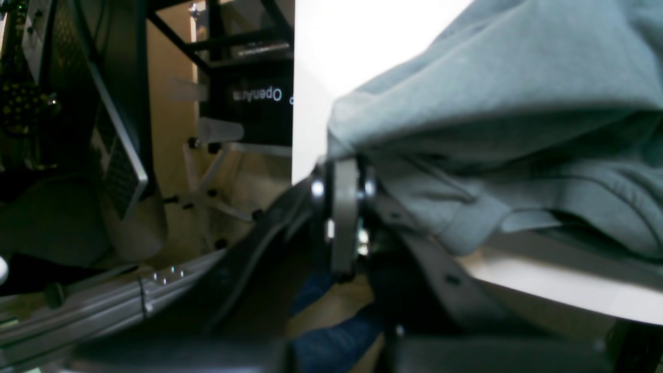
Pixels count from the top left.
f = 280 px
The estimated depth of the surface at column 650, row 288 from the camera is 17.9 centimetres.
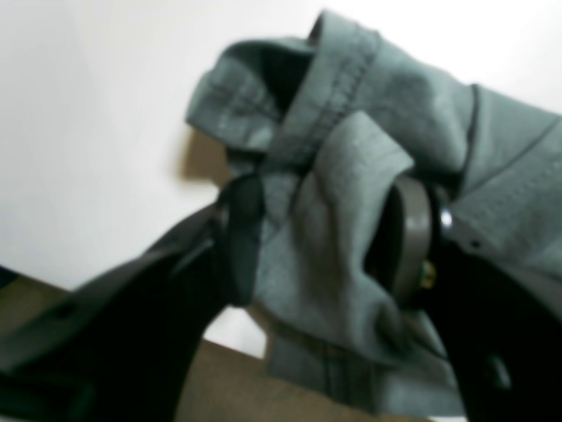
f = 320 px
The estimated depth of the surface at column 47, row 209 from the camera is 13.3 centimetres.
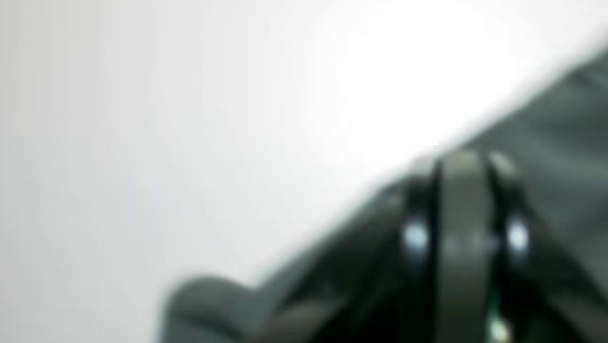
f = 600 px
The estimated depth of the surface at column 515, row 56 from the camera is 17.8 centimetres.
